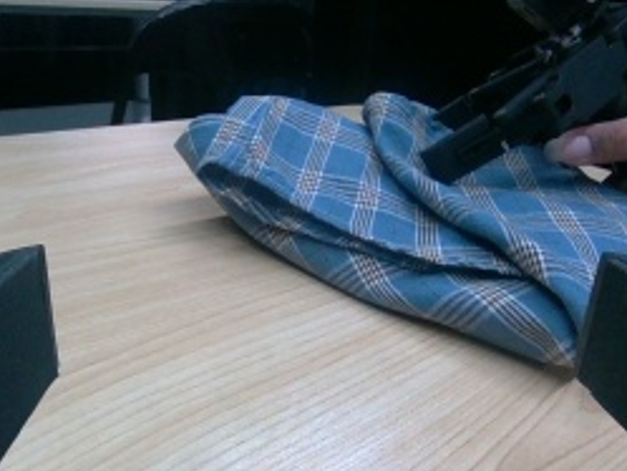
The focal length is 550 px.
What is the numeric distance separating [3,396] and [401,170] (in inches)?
9.87

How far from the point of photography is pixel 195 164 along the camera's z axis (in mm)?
314

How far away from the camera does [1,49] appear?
1790 millimetres

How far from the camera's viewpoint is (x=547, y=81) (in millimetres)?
295

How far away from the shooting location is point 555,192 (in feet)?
1.034

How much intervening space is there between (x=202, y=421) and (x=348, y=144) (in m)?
0.187

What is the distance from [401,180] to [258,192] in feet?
0.254

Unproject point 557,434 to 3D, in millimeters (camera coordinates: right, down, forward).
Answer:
(85, 70, 197)

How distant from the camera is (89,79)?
198.8 cm

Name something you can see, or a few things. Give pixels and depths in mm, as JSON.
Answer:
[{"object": "cloth", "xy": [434, 220], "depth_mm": 280}]

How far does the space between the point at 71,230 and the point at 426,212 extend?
0.199 metres

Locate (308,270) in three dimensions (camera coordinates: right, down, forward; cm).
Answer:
(-0.3, 1.9, 28.8)

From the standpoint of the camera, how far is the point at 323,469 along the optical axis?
6.67 inches

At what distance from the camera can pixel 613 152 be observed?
315mm

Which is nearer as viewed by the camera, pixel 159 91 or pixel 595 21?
pixel 595 21

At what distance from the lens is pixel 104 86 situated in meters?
2.029

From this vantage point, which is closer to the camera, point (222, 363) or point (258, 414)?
point (258, 414)

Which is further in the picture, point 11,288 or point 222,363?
point 222,363
